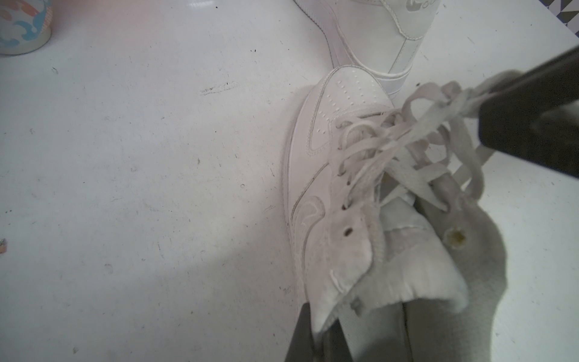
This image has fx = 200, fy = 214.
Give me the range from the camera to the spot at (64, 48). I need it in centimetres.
21.7 cm
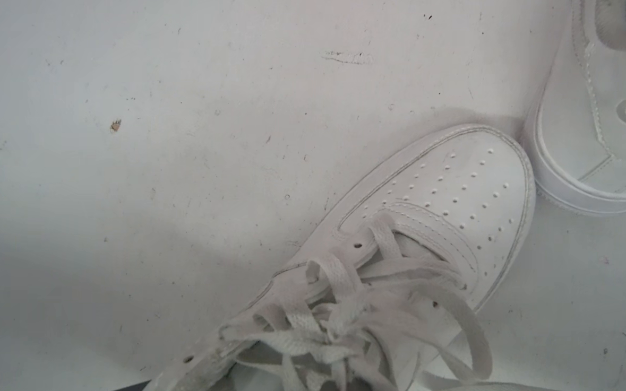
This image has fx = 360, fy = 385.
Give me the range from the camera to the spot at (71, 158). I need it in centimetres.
30.6 cm
